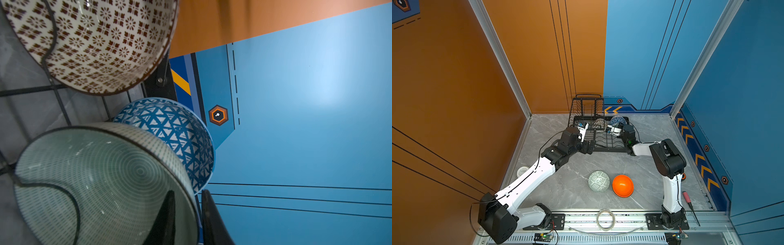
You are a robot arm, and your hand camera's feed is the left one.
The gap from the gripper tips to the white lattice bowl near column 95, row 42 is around 0.147m.
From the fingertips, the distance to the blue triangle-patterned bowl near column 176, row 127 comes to 0.101m.
